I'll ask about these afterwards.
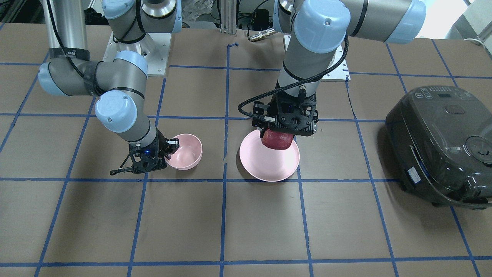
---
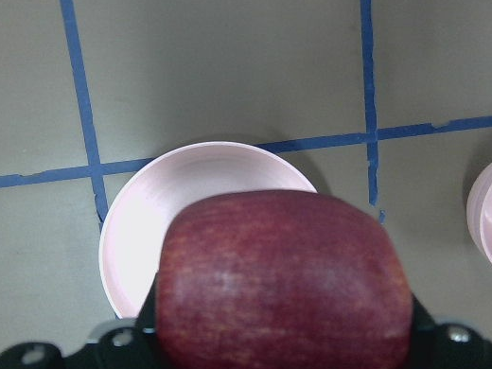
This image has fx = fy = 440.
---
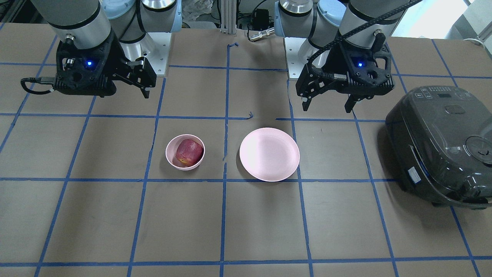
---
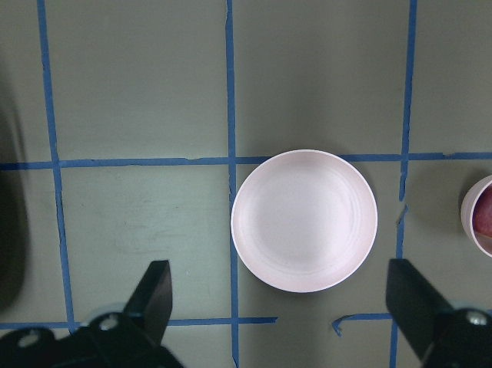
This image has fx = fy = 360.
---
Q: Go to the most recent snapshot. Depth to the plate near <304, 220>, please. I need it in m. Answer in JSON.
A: {"value_m": 0.507}
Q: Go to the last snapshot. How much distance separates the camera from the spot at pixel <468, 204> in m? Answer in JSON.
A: {"value_m": 0.479}
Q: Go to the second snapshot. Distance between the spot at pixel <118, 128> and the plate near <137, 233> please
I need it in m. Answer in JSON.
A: {"value_m": 0.091}
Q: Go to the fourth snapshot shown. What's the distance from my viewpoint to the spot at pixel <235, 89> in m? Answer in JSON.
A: {"value_m": 0.481}
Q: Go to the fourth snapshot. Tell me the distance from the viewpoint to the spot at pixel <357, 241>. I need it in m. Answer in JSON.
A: {"value_m": 0.501}
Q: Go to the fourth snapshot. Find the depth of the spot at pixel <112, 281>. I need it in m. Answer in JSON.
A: {"value_m": 0.517}
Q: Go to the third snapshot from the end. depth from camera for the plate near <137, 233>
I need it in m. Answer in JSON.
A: {"value_m": 0.380}
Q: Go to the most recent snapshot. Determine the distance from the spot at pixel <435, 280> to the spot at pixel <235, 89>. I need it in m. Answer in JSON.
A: {"value_m": 0.402}
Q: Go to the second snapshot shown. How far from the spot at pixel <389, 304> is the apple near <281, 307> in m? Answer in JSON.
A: {"value_m": 0.029}
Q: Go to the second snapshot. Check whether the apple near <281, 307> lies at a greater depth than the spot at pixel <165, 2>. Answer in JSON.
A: {"value": false}
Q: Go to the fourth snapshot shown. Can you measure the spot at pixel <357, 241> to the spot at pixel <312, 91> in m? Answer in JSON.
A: {"value_m": 0.215}
